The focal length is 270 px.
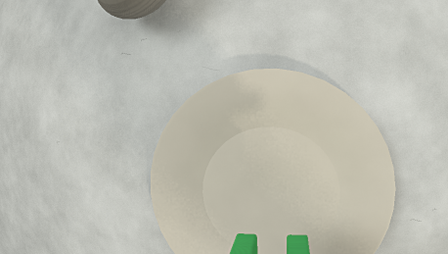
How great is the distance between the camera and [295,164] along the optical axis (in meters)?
0.207

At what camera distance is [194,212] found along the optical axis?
0.749ft

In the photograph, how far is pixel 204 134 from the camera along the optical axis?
0.710 ft

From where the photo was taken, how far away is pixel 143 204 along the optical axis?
0.249 metres

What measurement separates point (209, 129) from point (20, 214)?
1.049 feet

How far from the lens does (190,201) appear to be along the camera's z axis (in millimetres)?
227

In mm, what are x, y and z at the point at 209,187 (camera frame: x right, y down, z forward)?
(-13, 49, 226)

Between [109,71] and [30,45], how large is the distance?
141 millimetres

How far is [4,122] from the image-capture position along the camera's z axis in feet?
0.974

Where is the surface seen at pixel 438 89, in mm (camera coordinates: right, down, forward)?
(172, -38, 175)

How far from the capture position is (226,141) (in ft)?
0.718

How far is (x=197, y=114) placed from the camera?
21.2 centimetres

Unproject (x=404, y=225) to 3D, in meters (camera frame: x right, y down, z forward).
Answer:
(0.156, 0.085, 0.191)

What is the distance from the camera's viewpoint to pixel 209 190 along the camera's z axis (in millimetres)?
227
